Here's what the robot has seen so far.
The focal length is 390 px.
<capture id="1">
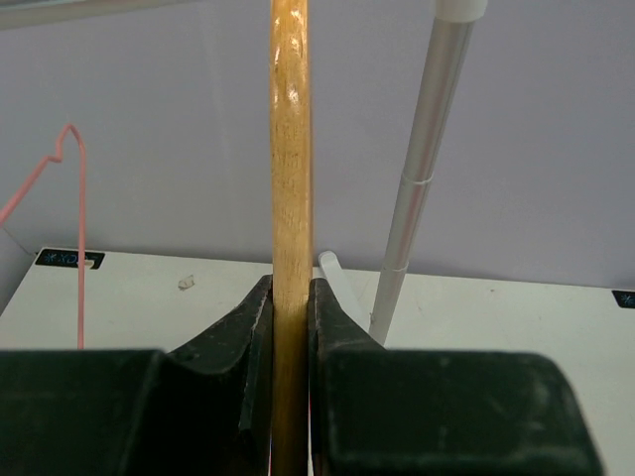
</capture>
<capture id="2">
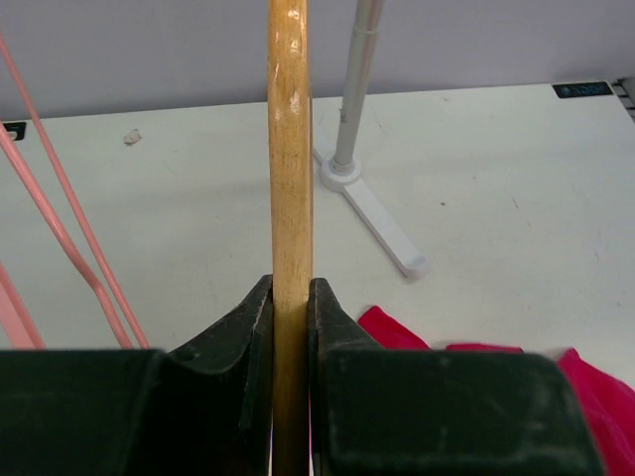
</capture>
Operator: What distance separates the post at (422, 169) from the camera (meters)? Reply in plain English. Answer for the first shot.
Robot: It's 0.256 meters away.
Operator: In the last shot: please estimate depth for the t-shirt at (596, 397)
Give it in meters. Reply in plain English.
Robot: 0.418 meters or so.
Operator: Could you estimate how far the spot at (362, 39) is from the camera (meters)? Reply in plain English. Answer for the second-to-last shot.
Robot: I'd estimate 0.383 meters.
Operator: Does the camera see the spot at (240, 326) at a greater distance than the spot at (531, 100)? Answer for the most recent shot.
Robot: No
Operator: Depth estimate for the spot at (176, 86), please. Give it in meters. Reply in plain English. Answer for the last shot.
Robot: Somewhere near 0.585 meters.
